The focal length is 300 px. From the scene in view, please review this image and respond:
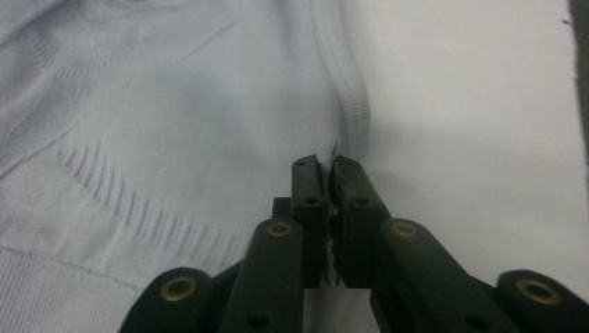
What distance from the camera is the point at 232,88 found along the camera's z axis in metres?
0.16

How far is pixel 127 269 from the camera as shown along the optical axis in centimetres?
13.0

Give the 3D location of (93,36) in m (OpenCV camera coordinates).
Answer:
(-0.125, -0.081, 0.187)

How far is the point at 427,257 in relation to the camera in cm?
6.2

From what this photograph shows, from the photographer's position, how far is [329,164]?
0.390 ft

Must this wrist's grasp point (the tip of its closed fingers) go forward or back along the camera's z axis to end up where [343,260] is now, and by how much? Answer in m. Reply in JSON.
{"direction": "back", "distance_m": 0.033}

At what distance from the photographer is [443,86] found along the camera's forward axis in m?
0.14

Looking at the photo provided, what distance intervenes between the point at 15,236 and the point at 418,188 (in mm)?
195

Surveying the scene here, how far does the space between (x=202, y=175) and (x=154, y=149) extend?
35 mm

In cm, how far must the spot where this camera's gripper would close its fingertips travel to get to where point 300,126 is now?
3.6

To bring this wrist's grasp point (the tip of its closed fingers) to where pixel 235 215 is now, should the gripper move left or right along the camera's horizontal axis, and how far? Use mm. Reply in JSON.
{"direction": "left", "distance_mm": 34}

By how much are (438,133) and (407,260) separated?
89 millimetres

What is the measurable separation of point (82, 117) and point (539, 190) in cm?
23.0

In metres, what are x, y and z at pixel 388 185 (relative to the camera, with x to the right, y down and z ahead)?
(0.040, 0.008, 0.128)

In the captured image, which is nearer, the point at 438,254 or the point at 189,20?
the point at 438,254

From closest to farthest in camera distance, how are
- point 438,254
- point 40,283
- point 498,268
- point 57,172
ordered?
point 438,254
point 498,268
point 40,283
point 57,172

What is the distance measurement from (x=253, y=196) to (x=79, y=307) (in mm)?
84

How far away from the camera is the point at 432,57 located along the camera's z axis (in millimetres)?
147

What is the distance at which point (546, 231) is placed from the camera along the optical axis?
0.11 m

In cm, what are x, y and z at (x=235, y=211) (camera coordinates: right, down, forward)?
(-2.6, 2.0, 13.3)

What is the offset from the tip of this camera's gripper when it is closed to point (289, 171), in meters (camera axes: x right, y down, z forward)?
(-0.011, -0.004, 0.016)

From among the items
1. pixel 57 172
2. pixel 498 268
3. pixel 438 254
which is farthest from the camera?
pixel 57 172

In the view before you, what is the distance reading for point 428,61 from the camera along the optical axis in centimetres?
14.7

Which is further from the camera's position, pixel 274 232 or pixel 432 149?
pixel 432 149

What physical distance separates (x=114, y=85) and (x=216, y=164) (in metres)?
0.09

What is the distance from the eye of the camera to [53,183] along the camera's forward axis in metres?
0.16

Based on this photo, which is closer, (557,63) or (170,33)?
(557,63)
